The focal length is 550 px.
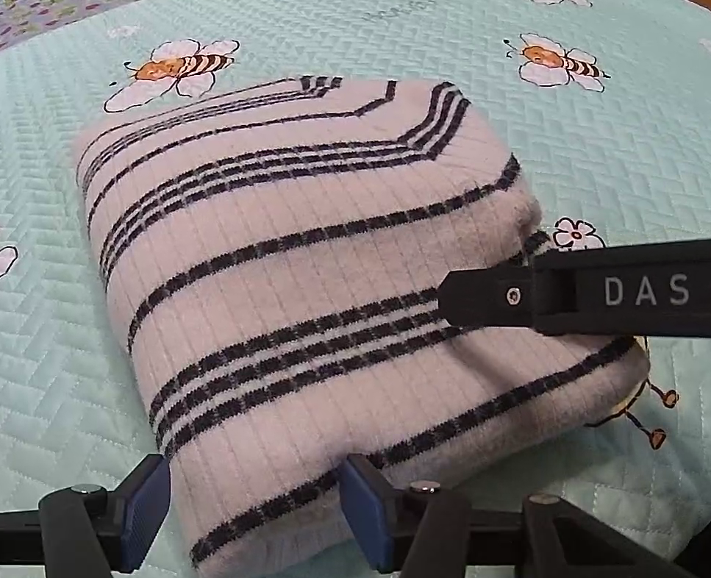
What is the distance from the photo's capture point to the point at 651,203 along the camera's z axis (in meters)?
0.323

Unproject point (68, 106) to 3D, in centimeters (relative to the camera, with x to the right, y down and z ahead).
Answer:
(-28.0, -19.1, 47.4)

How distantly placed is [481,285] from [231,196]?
0.343 ft

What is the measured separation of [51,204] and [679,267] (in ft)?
1.273

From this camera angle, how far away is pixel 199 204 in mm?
209

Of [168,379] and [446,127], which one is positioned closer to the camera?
[168,379]

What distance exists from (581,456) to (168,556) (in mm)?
171

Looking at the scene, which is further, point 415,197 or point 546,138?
point 546,138

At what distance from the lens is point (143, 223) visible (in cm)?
20.9

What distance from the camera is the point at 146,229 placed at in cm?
20.7

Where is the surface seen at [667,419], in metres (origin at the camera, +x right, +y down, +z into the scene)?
(0.146, 0.055, 0.216)

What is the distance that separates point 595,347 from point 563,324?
0.084 m

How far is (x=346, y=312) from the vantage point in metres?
0.187

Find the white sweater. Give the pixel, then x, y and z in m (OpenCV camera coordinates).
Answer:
(301, 290), at (-0.019, 0.001, 0.189)

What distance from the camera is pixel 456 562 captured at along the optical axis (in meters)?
0.074

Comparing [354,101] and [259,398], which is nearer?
[259,398]

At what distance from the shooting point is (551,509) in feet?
0.299

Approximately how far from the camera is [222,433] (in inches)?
6.38
